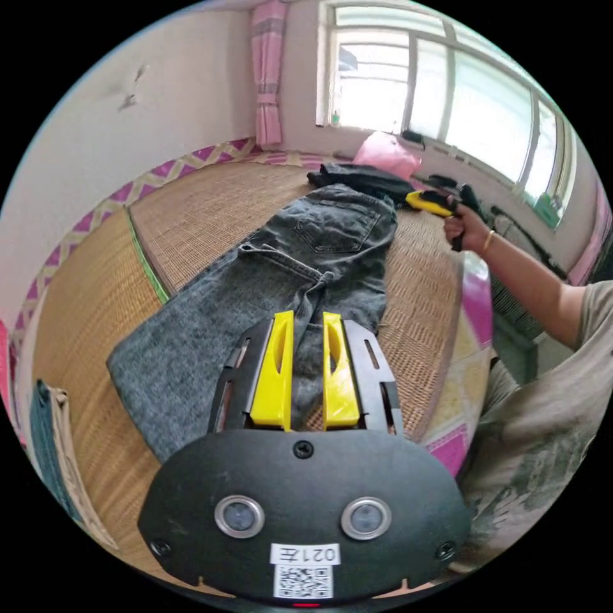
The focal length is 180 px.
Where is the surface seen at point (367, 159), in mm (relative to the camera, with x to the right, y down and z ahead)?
(421, -1087, 970)

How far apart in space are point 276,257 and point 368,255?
0.23 m

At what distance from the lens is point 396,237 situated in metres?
0.53

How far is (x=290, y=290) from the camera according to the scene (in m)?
0.37

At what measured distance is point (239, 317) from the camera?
0.33m

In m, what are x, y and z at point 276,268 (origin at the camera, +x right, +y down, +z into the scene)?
(-0.073, -0.098, 0.394)

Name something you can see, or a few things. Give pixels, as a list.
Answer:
- woven straw mat (192, 211)

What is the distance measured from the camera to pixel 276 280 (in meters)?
0.38

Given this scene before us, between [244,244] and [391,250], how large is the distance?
16.18 inches

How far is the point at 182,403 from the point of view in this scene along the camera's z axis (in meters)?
0.22

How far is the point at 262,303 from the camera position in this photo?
34.7 centimetres

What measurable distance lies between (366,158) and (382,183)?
0.59 metres

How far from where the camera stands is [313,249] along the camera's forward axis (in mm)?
435

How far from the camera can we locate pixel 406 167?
0.93 m
